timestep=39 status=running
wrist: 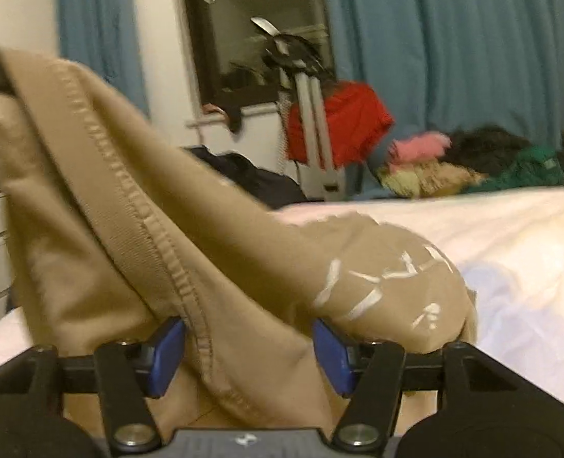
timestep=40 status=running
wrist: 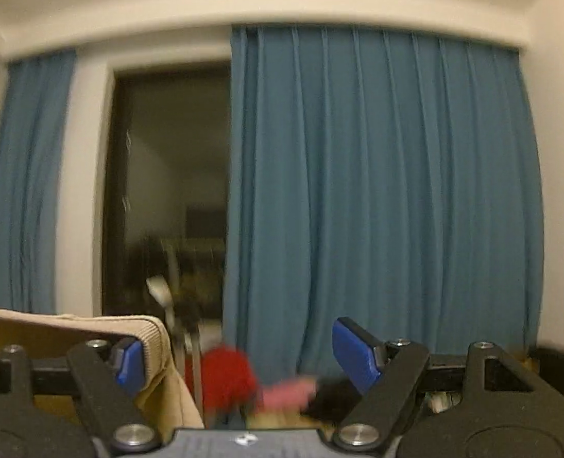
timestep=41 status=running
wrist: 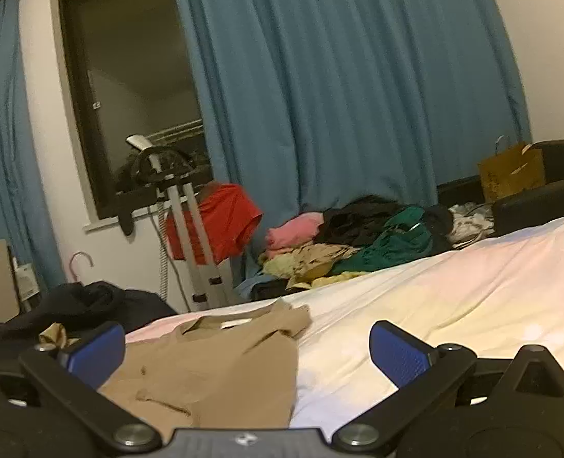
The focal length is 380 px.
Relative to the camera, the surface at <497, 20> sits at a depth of 1.55 m.
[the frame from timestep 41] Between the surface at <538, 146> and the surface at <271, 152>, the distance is 1.22 m.
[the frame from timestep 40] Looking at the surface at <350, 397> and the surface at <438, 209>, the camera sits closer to the surface at <350, 397>.
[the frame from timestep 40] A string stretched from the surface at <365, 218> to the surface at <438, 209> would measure 0.36 m.
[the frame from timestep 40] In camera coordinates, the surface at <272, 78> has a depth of 1.77 m.
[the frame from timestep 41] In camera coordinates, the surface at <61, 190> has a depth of 1.78 m.
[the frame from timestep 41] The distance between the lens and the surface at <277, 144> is 1.64 m.
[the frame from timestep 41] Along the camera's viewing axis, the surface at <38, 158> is 1.74 m out.
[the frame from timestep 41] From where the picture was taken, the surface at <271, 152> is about 1.64 m away.
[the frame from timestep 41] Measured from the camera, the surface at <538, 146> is 1.39 m away.
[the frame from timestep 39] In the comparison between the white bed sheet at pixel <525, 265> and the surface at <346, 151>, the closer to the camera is the white bed sheet at pixel <525, 265>.
